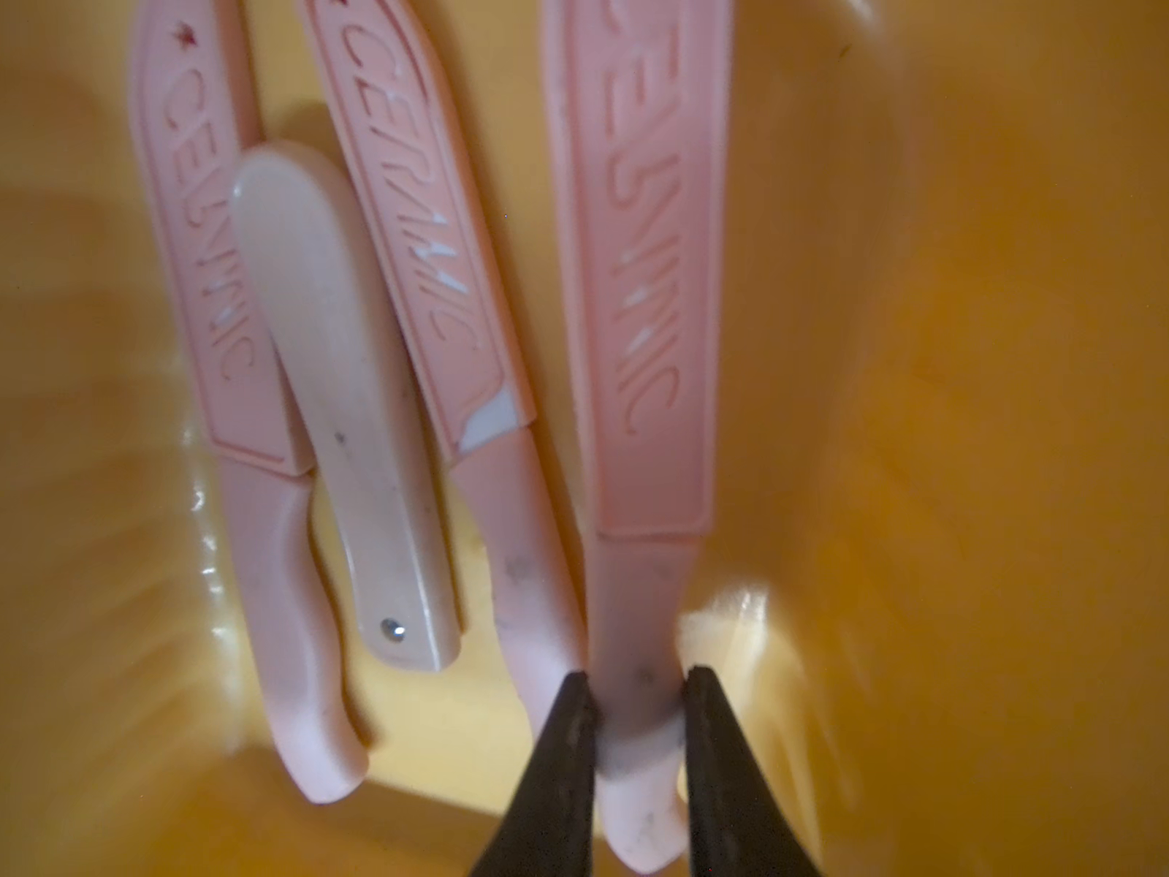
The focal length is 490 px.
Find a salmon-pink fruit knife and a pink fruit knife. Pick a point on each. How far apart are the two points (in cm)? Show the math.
Salmon-pink fruit knife: pixel (188, 77), depth ≈ 8.6 cm
Pink fruit knife: pixel (383, 77), depth ≈ 8.5 cm
Difference across the image ≈ 3.5 cm
Depth difference = 8.6 - 8.5 = 0.1 cm
Total distance = √(difference across the image² + depth difference²) = √(3.5² + 0.1²) = 3.5 cm
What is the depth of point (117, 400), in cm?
10.2
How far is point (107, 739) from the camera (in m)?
0.11
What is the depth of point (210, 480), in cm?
11.6
